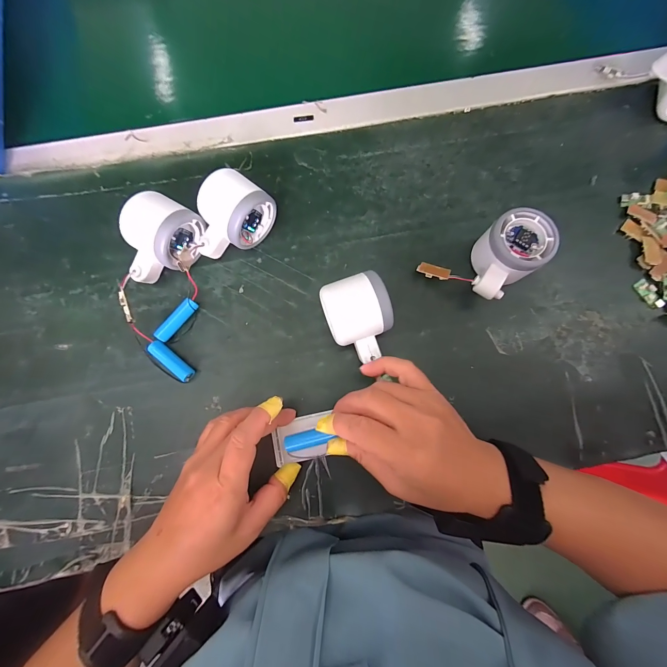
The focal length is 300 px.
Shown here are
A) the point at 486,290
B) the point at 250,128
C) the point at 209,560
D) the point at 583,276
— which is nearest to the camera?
the point at 209,560

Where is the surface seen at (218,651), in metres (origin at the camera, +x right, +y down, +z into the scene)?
(-0.079, 0.218, 0.203)

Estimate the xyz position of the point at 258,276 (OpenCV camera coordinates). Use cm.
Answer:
(-8.0, -6.0, 31.6)

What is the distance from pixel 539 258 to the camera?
26.8 centimetres

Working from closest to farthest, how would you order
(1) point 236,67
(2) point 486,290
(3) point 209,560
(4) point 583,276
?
(3) point 209,560
(2) point 486,290
(4) point 583,276
(1) point 236,67

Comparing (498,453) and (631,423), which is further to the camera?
(631,423)

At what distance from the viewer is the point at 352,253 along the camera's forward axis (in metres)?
0.321

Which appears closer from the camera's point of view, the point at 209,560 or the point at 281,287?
the point at 209,560

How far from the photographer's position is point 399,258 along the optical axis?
320 millimetres

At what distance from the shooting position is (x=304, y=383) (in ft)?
0.974

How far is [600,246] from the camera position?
320mm

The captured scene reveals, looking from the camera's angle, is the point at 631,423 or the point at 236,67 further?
the point at 236,67

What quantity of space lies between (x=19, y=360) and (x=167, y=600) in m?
0.268

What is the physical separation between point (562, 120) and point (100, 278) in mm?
552

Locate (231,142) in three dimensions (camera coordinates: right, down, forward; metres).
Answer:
(-0.117, -0.220, 0.341)

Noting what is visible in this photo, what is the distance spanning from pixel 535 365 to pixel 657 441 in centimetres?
12.8

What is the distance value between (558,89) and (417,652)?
1.882 ft

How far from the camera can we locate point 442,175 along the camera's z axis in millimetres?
339

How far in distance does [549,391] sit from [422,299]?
0.497ft

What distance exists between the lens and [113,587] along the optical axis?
21.8cm

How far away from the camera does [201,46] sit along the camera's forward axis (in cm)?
61.9

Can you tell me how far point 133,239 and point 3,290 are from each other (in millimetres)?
155

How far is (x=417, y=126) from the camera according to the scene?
34.8cm
